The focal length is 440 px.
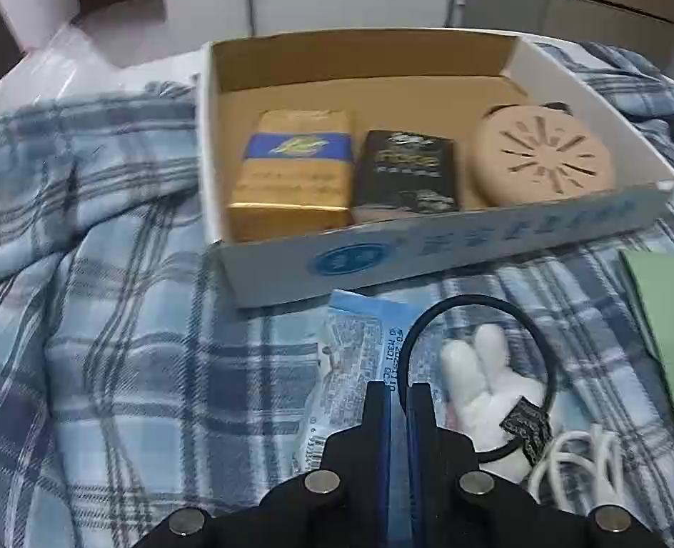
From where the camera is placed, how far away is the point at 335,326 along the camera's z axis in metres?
0.145

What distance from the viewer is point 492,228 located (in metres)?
0.167

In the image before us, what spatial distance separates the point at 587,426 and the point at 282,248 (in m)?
0.130

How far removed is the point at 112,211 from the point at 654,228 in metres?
0.301

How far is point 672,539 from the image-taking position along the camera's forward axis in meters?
0.100

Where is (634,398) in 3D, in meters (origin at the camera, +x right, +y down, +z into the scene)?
(0.118, 0.050, 0.141)

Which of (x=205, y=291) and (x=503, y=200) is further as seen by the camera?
(x=503, y=200)

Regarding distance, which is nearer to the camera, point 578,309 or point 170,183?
point 578,309

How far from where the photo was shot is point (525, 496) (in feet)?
0.227

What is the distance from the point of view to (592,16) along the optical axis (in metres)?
0.824

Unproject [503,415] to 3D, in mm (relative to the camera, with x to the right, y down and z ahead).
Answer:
(50, 43, 121)

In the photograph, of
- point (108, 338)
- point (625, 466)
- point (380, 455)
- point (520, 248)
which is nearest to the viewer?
point (380, 455)

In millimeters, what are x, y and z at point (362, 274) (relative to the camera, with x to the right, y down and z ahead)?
(10, 0, 170)

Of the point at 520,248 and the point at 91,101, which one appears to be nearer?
the point at 520,248

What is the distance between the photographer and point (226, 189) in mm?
207

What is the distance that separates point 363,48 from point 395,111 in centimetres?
5.7

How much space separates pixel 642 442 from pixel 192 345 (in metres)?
0.175

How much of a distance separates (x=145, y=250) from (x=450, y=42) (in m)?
0.251

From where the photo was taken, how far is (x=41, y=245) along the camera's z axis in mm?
169

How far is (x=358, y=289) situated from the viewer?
18.1cm

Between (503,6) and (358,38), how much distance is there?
105.8 cm

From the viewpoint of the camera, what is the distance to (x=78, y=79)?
24.9 centimetres

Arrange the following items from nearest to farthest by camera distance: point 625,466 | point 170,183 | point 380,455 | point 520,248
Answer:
1. point 380,455
2. point 625,466
3. point 520,248
4. point 170,183
